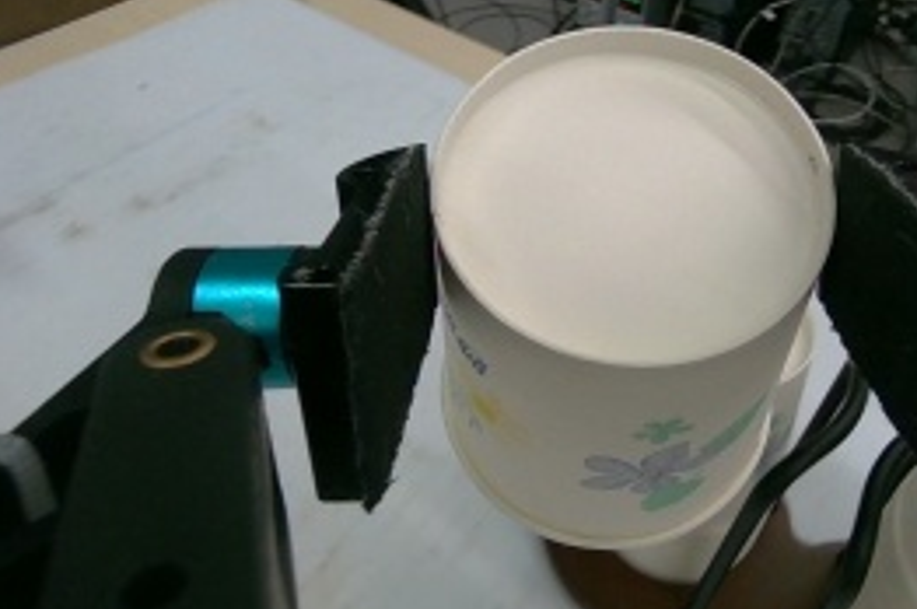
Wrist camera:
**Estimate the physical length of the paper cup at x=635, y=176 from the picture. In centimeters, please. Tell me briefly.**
Lengthwise, the paper cup at x=635, y=176 comes in at around 8.7 cm.

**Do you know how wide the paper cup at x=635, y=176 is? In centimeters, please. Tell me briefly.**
The real width of the paper cup at x=635, y=176 is roughly 4.8 cm.

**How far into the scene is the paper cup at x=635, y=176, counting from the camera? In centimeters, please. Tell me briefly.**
The camera sees the paper cup at x=635, y=176 at a depth of 10.6 cm.

